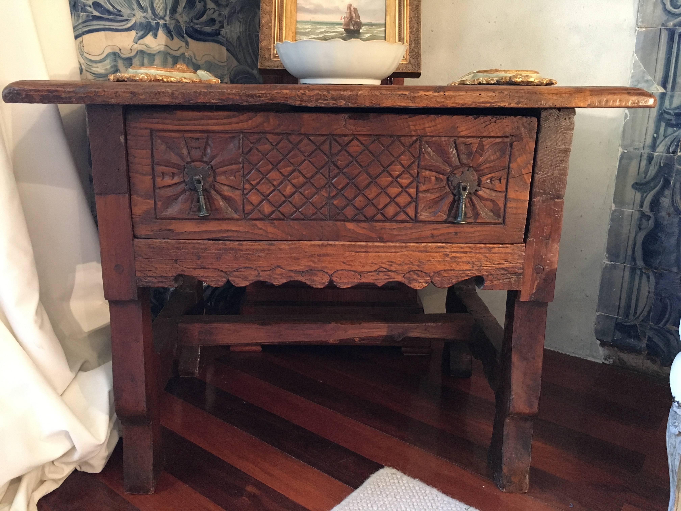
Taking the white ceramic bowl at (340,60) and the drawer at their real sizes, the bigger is the drawer.
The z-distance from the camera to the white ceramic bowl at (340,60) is 1.26 m.
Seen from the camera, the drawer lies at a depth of 1.23 m.
